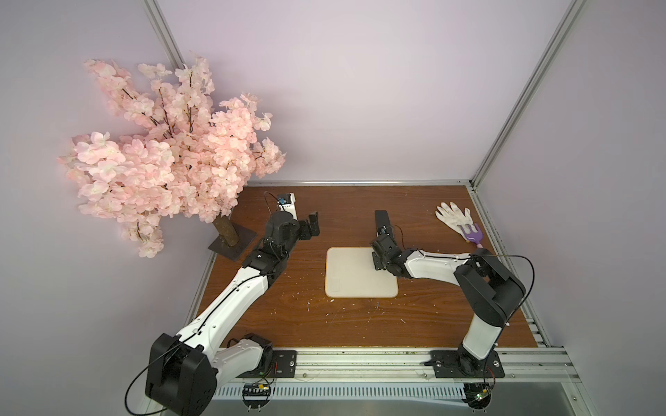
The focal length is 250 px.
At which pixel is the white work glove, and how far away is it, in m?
(450, 216), 1.103 m
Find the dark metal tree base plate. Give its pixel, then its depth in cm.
(219, 246), 102.4 cm
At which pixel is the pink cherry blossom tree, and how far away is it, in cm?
(215, 148), 65.2 cm
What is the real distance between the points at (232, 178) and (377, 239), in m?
0.44
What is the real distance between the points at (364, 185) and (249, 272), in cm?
80.1
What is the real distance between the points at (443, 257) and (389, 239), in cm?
19.9
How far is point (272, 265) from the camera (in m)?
0.57
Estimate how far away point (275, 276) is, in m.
0.58
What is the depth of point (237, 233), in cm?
102.3
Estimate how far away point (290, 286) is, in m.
0.91
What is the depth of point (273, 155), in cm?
80.7
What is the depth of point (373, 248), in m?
0.78
